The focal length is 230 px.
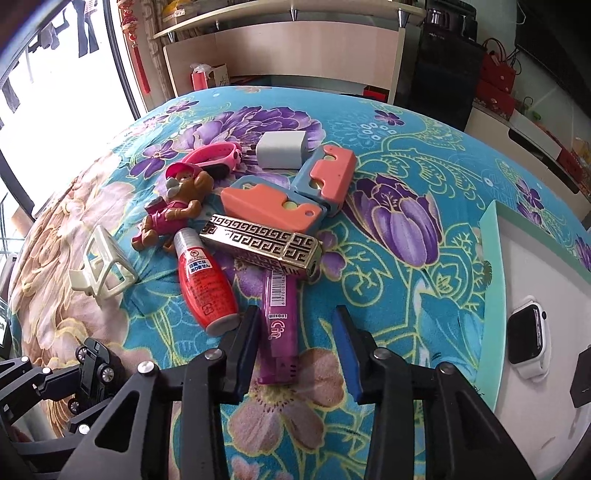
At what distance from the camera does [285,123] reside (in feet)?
0.828

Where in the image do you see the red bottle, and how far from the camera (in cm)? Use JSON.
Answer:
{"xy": [207, 282], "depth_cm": 11.8}

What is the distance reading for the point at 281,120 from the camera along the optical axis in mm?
258

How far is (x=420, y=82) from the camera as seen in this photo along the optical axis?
74.3cm

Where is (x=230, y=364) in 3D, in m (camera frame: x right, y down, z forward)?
(-0.023, 0.040, 0.074)

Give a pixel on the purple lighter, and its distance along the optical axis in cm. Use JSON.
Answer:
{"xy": [279, 325], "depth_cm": 11.4}

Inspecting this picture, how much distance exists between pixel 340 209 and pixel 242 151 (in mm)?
132

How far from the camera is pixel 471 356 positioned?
3.96 inches

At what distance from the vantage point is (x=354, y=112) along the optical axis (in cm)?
26.4

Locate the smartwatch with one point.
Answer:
(528,343)

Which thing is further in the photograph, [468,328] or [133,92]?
[133,92]

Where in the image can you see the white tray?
(491, 258)

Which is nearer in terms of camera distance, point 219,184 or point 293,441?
point 293,441

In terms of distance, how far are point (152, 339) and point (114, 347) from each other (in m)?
0.037

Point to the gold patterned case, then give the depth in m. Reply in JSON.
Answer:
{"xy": [262, 245], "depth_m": 0.125}

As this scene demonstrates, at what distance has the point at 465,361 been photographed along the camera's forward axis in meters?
0.100

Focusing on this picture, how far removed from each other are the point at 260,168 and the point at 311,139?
0.072m

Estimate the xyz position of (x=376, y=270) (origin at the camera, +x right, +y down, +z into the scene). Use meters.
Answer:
(0.053, 0.011, 0.140)

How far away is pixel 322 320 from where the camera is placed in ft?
0.403

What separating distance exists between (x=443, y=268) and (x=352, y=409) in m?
0.113

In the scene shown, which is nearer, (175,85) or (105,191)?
(105,191)

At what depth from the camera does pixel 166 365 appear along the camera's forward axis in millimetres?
106
